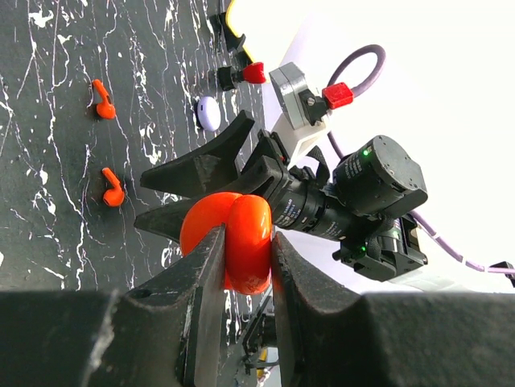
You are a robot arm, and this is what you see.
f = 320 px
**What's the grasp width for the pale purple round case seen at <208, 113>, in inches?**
The pale purple round case seen at <208, 113> is approximately 1.6 in in width.

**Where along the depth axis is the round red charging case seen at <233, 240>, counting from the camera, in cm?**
The round red charging case seen at <233, 240> is at a depth of 13.3 cm.

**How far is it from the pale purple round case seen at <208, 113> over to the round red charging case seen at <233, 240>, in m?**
The vector from the pale purple round case seen at <208, 113> to the round red charging case seen at <233, 240> has a length of 0.340 m.

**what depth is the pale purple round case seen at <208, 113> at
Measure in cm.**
The pale purple round case seen at <208, 113> has a depth from the camera of 44.1 cm.

